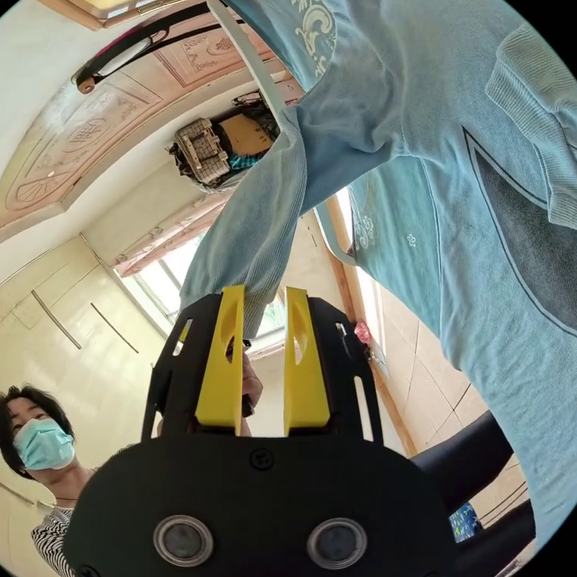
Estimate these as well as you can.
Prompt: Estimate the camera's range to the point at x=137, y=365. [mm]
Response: 2606 mm

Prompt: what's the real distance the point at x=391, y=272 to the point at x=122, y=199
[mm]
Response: 3039 mm

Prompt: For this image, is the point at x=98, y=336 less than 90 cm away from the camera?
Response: nope

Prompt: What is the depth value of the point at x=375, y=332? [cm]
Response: 271.4 cm

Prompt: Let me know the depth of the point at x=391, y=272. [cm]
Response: 46.0 cm

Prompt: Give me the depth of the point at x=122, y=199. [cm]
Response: 204.6 cm

